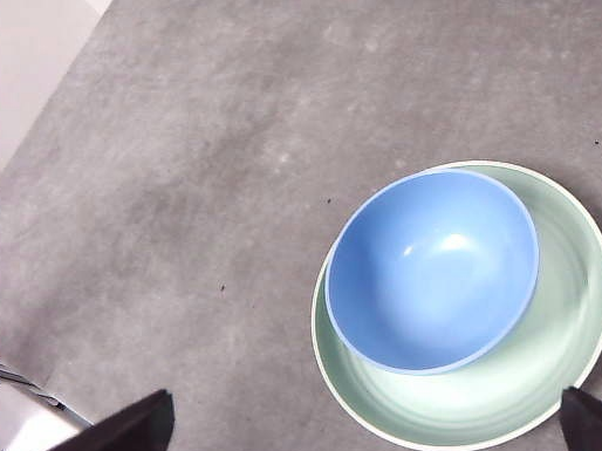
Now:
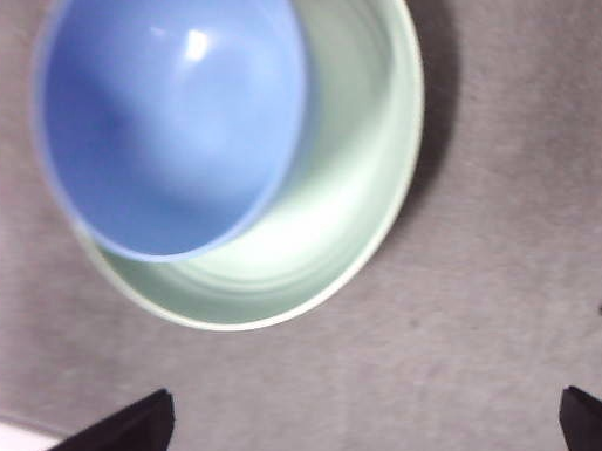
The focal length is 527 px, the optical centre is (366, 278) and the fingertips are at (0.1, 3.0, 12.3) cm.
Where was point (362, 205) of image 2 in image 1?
[541, 383]
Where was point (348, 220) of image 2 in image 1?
[526, 392]
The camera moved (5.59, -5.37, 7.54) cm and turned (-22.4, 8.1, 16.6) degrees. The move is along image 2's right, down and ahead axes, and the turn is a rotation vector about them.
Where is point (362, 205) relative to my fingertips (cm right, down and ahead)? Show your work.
In image 1: (541, 383)
Lens distortion: small
With the camera's turn undone = (541, 383) rotated by (22.4, -8.1, -16.6) degrees = (456, 134)
Parallax in x = 456 − 362 = 94 px
Pixels from centre = 456 − 366 = 90 px
Depth = (focal length × move right − pixels from centre × move ahead) ÷ parallax = (527 × 5.59 − 90 × 7.54) ÷ 94 = (2945.93 − 678.6) ÷ 94 = 2267.33 ÷ 94 = 24.1 cm
Right of the camera = (x − centre x) × depth ÷ focal length = (362 − 366) × 24.1 ÷ 527 = -0.2 cm
Down from the camera = (y − centre y) × depth ÷ focal length = (205 − 278) × 24.1 ÷ 527 = -3.3 cm
From the fingertips = (right, down, depth) − fingertips = (-0.2, -3.3, 24.1) − (0.1, 3.0, 12.3) = (-0.3, -6.3, 11.8) cm
Between the fingers? no
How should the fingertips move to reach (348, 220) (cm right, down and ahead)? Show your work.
In image 1: (526, 392)
Lens distortion: small
With the camera's turn undone = (526, 392) rotated by (22.4, -8.1, -16.6) degrees = (444, 147)
Parallax in x = 444 − 348 = 96 px
Pixels from centre = 444 − 366 = 78 px
Depth = (focal length × move right − pixels from centre × move ahead) ÷ parallax = (527 × 5.59 − 78 × 7.54) ÷ 96 = (2945.93 − 588.12) ÷ 96 = 2357.81 ÷ 96 = 24.6 cm
Right of the camera = (x − centre x) × depth ÷ focal length = (348 − 366) × 24.6 ÷ 527 = -0.8 cm
Down from the camera = (y − centre y) × depth ÷ focal length = (220 − 278) × 24.6 ÷ 527 = -2.7 cm
From the fingertips = (right, down, depth) − fingertips = (-0.8, -2.7, 24.6) − (0.1, 3.0, 12.3) = (-0.9, -5.7, 12.3) cm
Between the fingers? no
